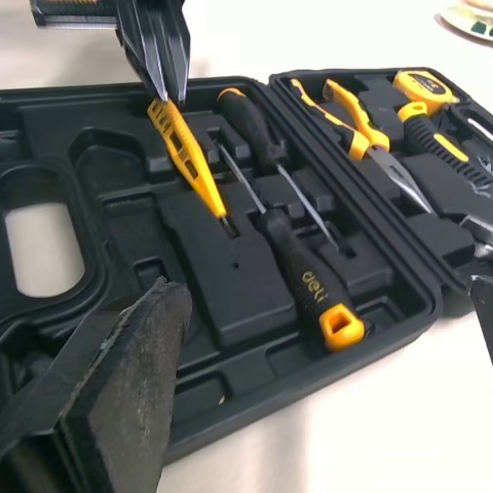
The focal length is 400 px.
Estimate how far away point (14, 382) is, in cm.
14.4
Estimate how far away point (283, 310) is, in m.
0.188
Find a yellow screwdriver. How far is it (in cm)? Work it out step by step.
Location: (188, 156)
Edges: (175, 166), (203, 151)
Apparent size = √((203 - 175)² + (166 - 151)²) = 32 px
Real size ≈ 1.9 cm
Depth = focal length × real size / apparent size = 400 × 1.9 / 32 = 23.8 cm
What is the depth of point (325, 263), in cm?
20.8
